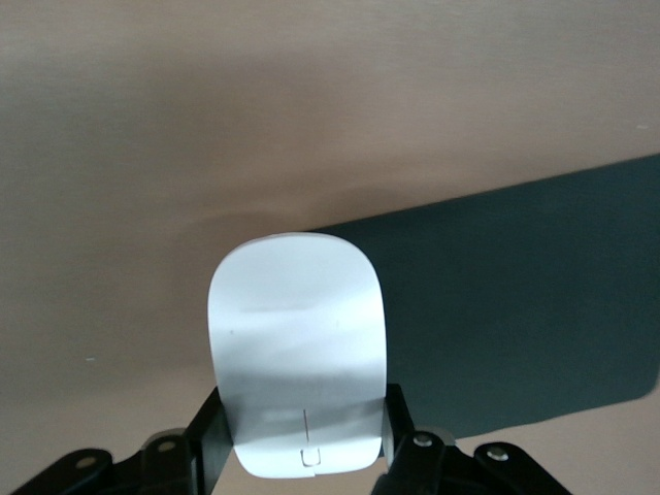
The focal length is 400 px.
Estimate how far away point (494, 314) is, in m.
0.213
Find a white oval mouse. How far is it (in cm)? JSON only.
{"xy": [297, 347], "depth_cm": 13.7}
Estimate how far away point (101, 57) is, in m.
0.145
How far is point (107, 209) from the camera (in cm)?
17.0
